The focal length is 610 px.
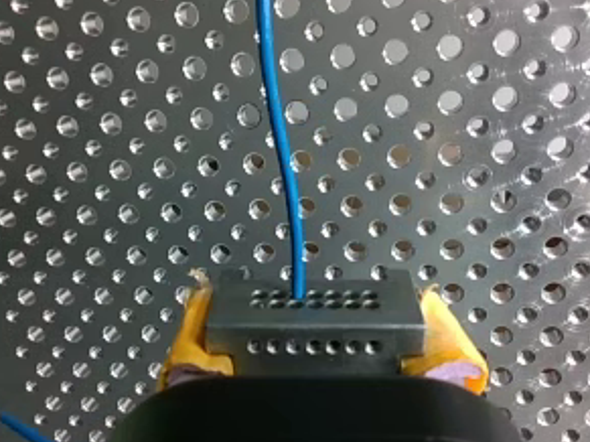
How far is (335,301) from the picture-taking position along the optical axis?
11.7 cm

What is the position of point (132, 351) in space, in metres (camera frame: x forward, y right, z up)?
(0.300, -0.079, -0.064)

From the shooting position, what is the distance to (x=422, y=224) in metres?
0.255

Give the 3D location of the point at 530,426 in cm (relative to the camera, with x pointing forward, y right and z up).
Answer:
(27.3, 10.6, -9.3)

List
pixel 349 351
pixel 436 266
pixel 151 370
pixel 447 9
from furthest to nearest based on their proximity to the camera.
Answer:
1. pixel 151 370
2. pixel 436 266
3. pixel 447 9
4. pixel 349 351

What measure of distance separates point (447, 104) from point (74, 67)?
15.2 centimetres

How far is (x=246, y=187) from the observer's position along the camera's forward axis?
0.259 metres

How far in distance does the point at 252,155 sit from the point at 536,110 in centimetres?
11.3

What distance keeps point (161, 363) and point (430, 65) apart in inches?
7.28

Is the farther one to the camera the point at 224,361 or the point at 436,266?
the point at 436,266

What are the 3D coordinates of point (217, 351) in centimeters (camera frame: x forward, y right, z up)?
(11.3, -1.4, -2.4)

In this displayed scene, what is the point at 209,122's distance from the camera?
0.838 ft

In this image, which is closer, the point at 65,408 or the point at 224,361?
the point at 224,361

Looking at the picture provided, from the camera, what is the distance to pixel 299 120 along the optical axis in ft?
0.812

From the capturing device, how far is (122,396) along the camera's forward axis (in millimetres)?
307

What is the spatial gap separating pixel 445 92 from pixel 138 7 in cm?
12.4

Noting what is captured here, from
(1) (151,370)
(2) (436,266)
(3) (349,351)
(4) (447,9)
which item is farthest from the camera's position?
(1) (151,370)

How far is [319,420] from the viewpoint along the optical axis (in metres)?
0.075

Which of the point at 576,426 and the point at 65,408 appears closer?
the point at 576,426

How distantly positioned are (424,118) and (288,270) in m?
0.088

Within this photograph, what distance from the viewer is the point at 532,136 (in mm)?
233

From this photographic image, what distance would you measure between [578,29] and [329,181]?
108 millimetres

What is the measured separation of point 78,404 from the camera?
0.313m
